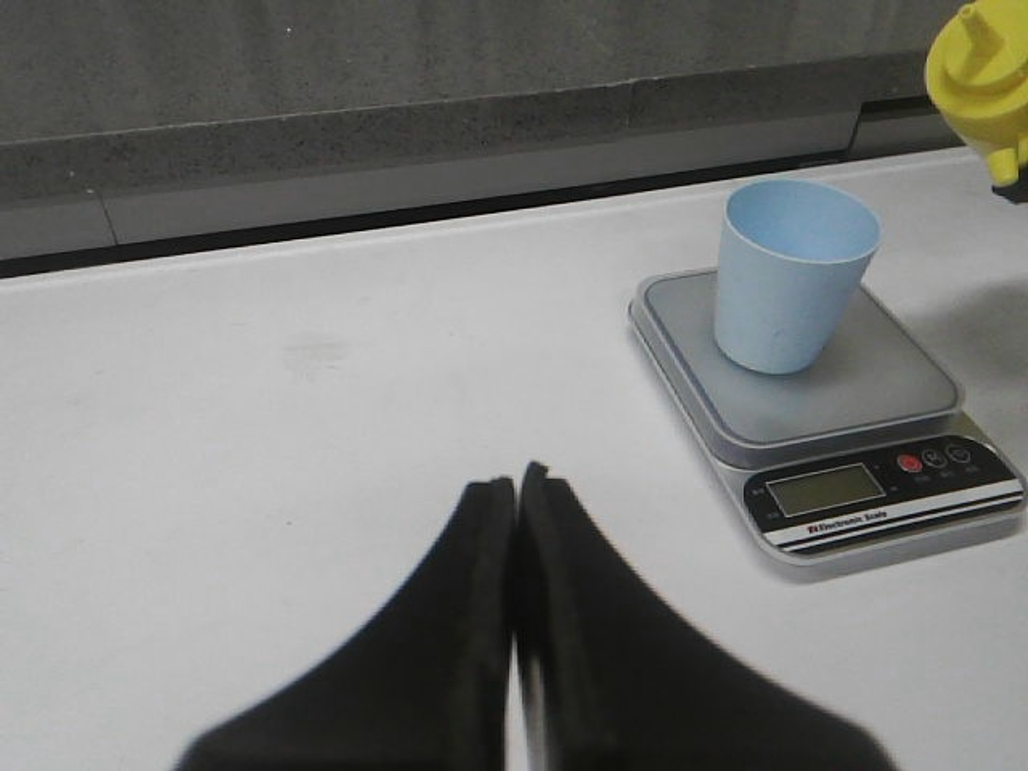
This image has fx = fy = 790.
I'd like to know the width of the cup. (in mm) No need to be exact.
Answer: 65 millimeters
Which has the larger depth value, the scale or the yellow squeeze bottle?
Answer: The scale
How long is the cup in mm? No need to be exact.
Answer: 102 millimeters
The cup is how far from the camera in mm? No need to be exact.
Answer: 425 millimeters
